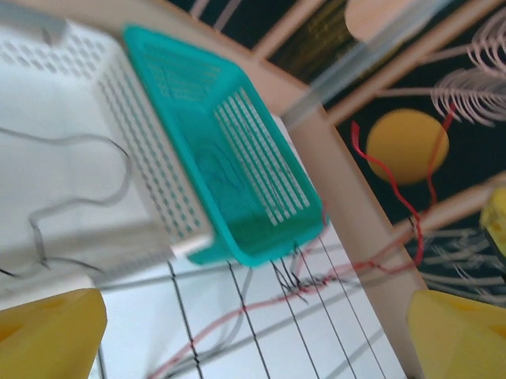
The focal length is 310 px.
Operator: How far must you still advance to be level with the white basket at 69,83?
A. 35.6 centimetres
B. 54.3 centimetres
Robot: A
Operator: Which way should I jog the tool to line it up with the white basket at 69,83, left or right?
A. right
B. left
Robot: B
